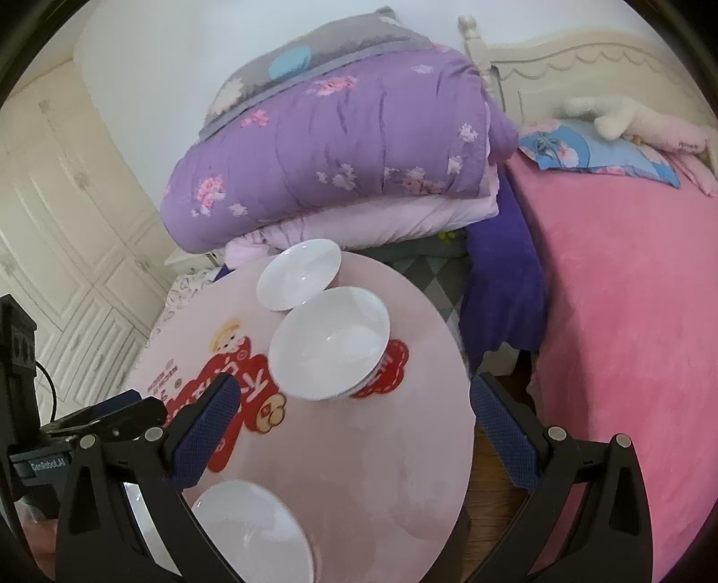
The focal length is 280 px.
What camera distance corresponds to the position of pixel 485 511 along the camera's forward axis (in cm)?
49.2

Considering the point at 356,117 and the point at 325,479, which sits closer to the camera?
the point at 325,479

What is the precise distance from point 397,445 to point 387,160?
41.9 cm

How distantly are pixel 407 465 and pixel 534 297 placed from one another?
15.97 inches

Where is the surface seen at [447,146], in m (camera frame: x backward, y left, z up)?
(-0.384, -0.155, 0.244)

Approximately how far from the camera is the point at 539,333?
18.50 inches

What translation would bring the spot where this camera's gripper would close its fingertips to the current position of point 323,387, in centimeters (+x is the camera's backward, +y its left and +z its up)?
(-7.9, 2.3, -3.5)

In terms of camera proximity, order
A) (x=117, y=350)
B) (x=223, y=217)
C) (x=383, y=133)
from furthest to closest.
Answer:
(x=117, y=350), (x=223, y=217), (x=383, y=133)

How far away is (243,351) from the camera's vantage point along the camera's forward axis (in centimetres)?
32.8

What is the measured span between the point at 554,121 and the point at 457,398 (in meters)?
0.953

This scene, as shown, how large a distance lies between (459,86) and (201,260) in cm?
135.1

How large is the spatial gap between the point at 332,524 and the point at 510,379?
68.4 centimetres

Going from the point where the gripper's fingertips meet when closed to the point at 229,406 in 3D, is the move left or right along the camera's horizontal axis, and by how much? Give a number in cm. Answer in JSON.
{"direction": "left", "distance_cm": 5.0}

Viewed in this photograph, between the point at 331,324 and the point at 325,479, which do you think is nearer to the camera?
the point at 325,479

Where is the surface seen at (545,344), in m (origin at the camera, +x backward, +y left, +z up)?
(-0.445, -0.383, -0.094)

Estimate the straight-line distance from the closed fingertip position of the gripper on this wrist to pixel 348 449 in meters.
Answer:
0.119

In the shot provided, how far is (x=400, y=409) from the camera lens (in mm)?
214

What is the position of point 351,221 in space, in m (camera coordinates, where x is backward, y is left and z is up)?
(-0.620, 0.003, 0.172)

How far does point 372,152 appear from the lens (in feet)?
1.394

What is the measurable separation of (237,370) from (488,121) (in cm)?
53.1

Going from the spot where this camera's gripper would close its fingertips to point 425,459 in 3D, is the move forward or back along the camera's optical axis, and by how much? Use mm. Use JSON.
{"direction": "forward", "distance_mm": 49}

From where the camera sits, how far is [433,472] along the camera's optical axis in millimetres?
169

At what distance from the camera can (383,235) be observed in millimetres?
614

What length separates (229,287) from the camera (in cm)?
44.3

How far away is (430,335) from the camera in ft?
0.821

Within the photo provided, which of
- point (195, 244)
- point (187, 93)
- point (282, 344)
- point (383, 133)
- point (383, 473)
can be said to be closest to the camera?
point (383, 473)

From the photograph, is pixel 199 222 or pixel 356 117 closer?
pixel 356 117
